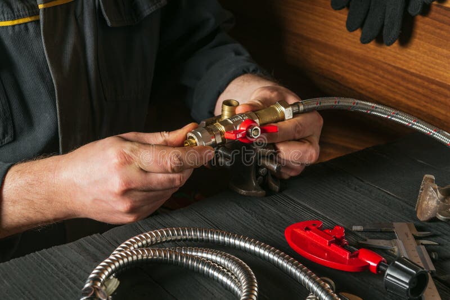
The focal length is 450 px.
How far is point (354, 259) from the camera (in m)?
0.661
